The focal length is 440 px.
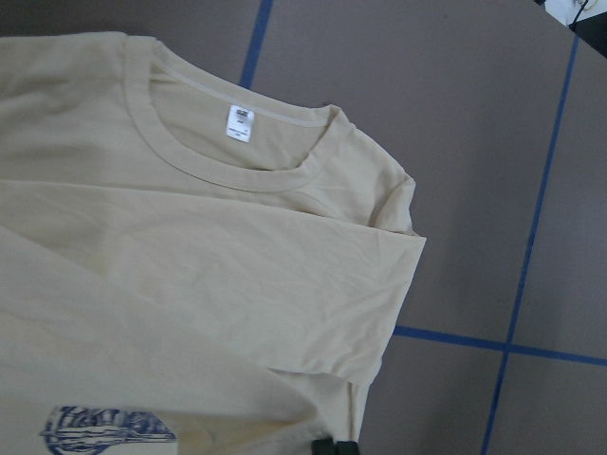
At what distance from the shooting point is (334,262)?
1.306 feet

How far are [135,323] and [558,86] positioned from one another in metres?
0.56

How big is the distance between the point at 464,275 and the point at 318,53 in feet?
0.93

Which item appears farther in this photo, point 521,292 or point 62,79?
point 521,292

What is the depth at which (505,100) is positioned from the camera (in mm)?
503

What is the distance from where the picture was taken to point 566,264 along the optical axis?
1.900 feet

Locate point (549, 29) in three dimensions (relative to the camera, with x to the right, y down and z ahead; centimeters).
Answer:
(29.8, -24.3, 53.3)

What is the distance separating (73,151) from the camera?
0.30m

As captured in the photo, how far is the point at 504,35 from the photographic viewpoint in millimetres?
496

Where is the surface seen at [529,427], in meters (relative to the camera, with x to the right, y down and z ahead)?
(0.290, 0.255, 0.565)

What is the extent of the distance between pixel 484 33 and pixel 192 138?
0.35 meters

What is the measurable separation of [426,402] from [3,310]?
40.6 cm

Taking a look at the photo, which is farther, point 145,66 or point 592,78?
point 592,78

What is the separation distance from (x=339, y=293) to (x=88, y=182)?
0.22 meters

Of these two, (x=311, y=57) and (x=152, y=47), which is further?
(x=311, y=57)

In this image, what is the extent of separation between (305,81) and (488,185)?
251 mm

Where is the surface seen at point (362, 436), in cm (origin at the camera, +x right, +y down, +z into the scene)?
(5.8, 20.4, 43.5)

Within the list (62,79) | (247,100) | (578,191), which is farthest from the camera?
(578,191)

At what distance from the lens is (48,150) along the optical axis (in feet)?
0.95

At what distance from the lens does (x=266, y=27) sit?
360 millimetres

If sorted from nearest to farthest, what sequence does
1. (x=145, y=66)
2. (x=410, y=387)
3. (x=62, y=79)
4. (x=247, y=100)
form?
(x=62, y=79), (x=145, y=66), (x=247, y=100), (x=410, y=387)

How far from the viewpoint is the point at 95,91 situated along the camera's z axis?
0.30 meters

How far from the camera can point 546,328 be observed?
0.57m
